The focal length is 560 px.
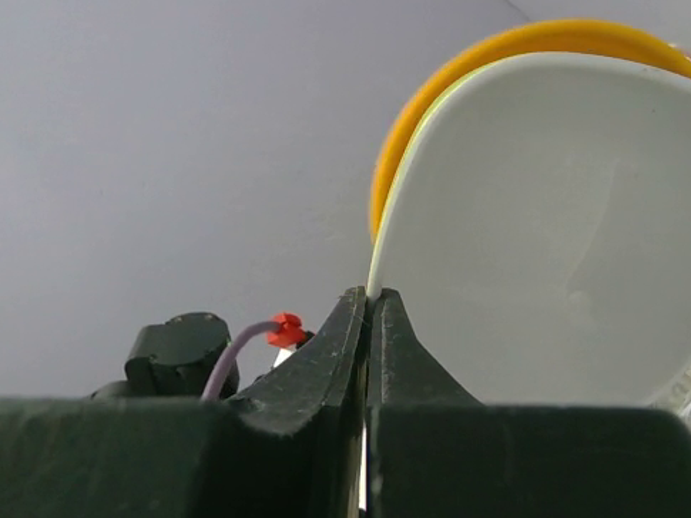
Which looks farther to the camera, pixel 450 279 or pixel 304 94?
pixel 304 94

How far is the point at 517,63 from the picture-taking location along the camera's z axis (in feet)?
0.405

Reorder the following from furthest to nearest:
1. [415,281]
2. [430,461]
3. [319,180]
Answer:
[319,180], [415,281], [430,461]

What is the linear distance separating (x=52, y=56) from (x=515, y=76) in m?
0.667

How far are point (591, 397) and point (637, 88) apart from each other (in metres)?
0.091

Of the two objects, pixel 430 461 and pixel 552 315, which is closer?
pixel 430 461

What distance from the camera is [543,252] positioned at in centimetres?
15.5

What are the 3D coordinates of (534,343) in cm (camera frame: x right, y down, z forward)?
(5.6, 2.5, 16.4)

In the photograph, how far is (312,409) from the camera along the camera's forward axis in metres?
0.073

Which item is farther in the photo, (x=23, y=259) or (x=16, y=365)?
(x=16, y=365)

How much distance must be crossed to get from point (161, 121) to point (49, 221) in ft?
0.631

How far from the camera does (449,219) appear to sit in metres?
0.146

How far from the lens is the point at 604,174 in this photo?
14.3 cm

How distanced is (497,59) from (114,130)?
0.618 metres

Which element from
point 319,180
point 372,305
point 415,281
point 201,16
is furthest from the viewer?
point 319,180

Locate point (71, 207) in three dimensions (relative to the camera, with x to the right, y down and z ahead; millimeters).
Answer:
(-338, -65, 720)

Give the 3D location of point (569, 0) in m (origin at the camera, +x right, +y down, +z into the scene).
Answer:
(0.217, -0.252, 0.515)

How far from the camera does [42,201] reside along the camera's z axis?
714 mm

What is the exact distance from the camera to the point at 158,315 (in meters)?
0.791

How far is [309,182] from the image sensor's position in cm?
73.7

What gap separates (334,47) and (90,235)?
0.389m

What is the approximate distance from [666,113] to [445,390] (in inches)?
3.85

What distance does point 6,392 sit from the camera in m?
0.817
